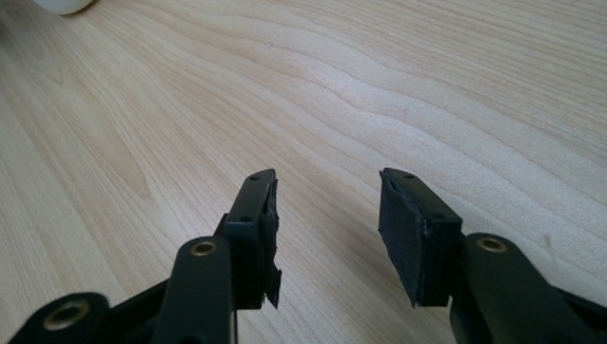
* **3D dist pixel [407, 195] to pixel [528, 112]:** 9.2 centimetres
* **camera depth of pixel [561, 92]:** 13.2 centimetres
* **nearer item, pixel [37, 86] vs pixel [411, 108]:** pixel [411, 108]
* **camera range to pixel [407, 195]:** 8.1 centimetres
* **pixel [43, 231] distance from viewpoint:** 18.6 centimetres
